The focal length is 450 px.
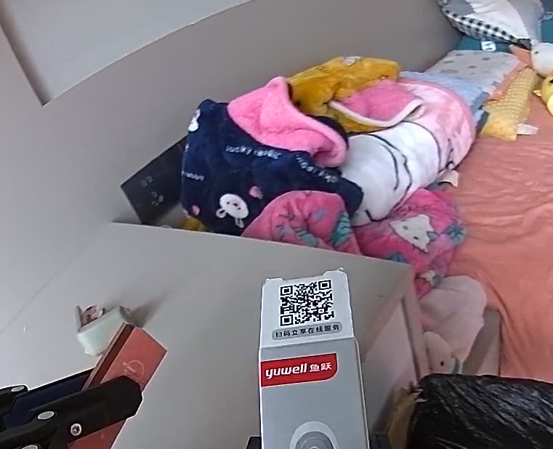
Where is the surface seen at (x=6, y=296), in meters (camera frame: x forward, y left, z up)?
(0.560, 0.393, -0.079)

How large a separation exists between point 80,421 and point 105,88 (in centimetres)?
61.3

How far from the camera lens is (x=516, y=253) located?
69.8 cm

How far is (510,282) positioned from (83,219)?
27.25 inches

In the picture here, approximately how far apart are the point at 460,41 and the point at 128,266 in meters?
1.646

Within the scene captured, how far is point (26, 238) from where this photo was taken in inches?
22.90

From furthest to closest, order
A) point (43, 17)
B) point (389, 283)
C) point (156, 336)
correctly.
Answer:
point (43, 17) → point (156, 336) → point (389, 283)

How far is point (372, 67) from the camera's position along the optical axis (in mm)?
891

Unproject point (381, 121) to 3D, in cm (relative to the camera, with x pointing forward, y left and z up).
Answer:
(78.8, -18.5, 19.4)

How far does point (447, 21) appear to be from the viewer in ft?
5.144

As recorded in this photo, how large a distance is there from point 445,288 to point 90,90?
0.638m

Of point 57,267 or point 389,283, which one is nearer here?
point 389,283

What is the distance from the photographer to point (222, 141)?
655 millimetres

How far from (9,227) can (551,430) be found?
2.274ft

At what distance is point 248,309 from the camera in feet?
1.250

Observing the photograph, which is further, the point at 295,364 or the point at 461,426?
the point at 461,426

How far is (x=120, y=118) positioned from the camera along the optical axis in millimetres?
681

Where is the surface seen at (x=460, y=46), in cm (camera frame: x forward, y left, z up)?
(158.5, -69.0, 75.3)

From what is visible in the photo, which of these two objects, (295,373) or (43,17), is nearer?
(295,373)

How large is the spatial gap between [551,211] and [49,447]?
2.933 feet

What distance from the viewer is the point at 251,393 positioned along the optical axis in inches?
11.90

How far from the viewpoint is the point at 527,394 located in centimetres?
31.2

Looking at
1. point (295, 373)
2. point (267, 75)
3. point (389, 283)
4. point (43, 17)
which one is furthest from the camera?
point (267, 75)
